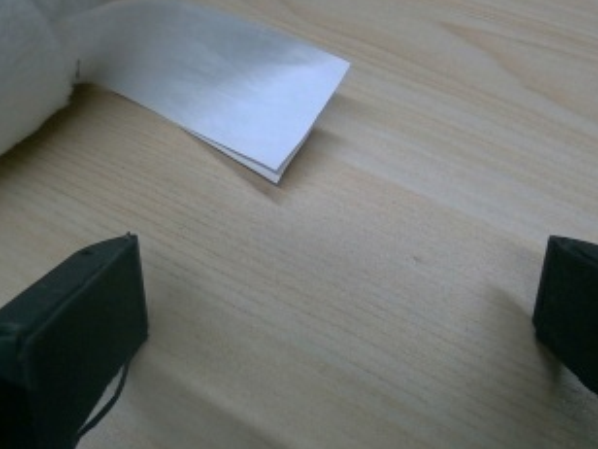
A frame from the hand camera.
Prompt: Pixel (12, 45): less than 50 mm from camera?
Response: No

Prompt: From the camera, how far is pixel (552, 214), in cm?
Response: 11.2 cm

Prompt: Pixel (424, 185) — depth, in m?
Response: 0.117 m

